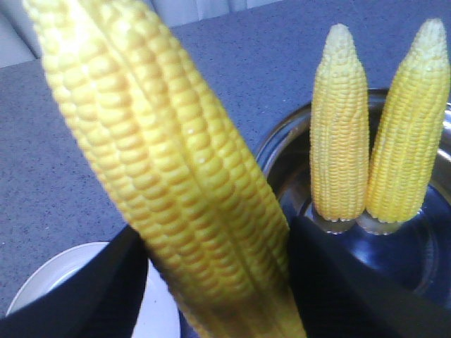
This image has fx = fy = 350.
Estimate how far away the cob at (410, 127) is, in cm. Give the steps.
True size ≈ 18.0 cm
Edge pixels: (387, 221), (437, 19)
Apparent size = √((437 − 387)² + (221 − 19)²) = 208 px
Depth = focal length × true size / apparent size = 350 × 18.0 / 208 = 30.3 cm
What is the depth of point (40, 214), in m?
0.465
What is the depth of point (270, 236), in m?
0.106
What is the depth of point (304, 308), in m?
0.102
